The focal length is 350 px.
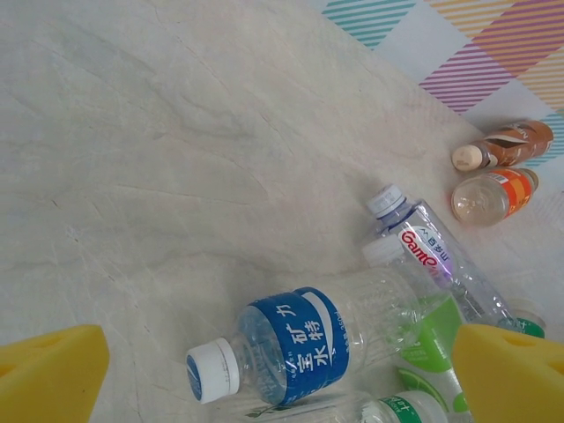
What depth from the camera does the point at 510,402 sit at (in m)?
0.07

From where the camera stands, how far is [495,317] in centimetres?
30.7

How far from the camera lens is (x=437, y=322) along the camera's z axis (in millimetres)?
259

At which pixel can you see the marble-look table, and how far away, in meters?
(176, 132), 0.278 meters

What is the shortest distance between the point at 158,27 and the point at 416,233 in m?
0.29

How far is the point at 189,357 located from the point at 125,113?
0.607 ft

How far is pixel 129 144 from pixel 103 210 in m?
0.06

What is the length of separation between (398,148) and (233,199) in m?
0.23

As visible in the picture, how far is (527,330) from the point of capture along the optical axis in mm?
328

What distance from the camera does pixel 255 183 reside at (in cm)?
29.6

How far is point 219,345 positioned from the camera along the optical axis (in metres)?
0.19

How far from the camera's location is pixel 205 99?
30.4 centimetres

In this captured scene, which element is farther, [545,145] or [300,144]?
[545,145]

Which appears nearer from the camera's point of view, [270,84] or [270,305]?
[270,305]

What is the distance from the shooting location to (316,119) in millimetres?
362

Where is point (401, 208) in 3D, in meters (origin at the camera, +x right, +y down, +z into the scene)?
(0.111, -0.004, 0.309)

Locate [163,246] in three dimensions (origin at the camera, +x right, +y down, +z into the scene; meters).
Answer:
(-0.079, 0.023, 0.241)

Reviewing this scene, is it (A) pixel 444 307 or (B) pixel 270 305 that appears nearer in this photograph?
(B) pixel 270 305
